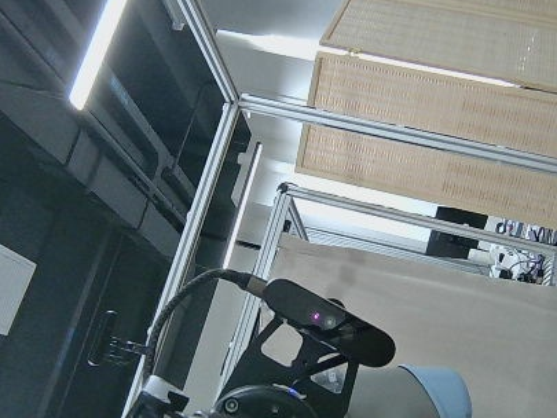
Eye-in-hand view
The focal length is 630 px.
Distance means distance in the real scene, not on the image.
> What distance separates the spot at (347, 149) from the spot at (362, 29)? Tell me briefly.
Just about 1.4 ft.
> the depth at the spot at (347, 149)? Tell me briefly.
About 6.8 ft.
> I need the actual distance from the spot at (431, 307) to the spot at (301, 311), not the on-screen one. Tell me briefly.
5.5 ft
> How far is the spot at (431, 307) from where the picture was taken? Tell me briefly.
It's 6.5 ft away.
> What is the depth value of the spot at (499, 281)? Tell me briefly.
Roughly 6.5 ft from the viewpoint.
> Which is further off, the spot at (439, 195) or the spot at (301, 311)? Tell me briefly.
The spot at (439, 195) is further away.
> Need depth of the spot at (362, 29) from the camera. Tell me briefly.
Approximately 7.1 ft.
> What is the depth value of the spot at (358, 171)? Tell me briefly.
It's roughly 6.8 ft from the lens.
